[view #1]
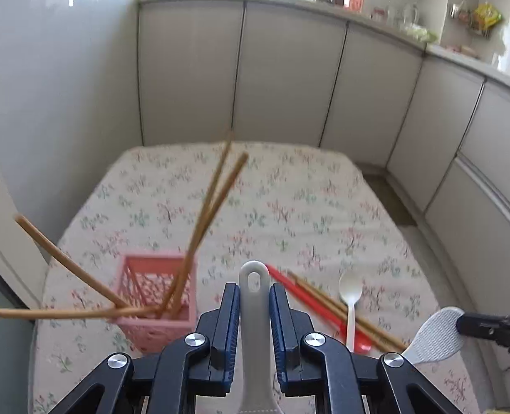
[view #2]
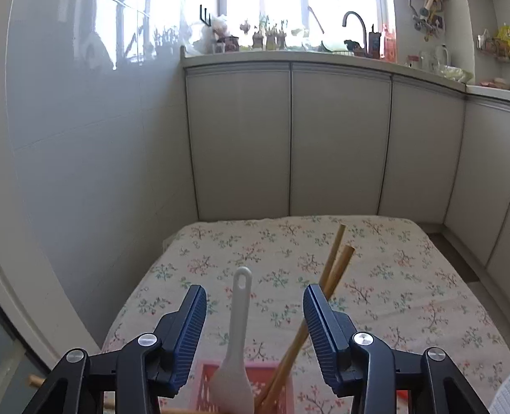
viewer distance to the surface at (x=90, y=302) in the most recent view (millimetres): 399
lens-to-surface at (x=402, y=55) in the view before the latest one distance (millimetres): 836
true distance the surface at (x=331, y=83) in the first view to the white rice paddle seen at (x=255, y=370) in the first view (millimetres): 1072
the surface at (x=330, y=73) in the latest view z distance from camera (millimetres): 831
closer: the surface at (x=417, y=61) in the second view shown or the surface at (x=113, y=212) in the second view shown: surface at (x=113, y=212) in the second view shown
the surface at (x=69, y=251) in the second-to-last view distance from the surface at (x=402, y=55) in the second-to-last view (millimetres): 1290
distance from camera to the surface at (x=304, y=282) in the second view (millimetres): 412
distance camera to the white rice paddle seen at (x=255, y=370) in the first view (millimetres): 101
